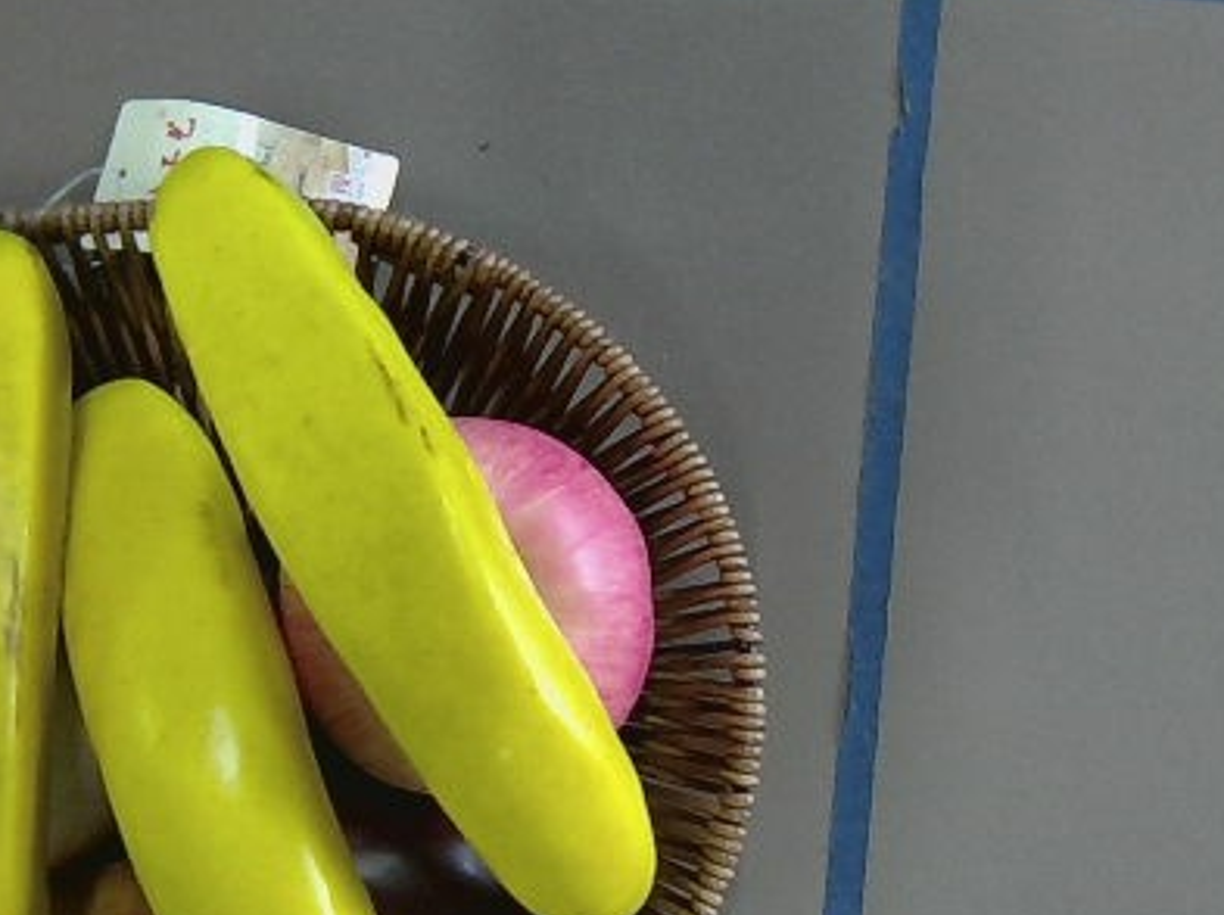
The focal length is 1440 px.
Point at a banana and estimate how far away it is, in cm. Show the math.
Location: (175, 645)
Edge pixels: (115, 816), (310, 751)
Span in the image = √((310 - 115)² + (816 - 751)²) = 206 px
Actual span ≈ 3.7 cm
Distance from the camera = focal length · actual span / span in the image = 1440 · 3.7 / 206 = 25.9 cm
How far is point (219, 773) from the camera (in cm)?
26.6
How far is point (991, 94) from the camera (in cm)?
37.0
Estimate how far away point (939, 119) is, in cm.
37.0
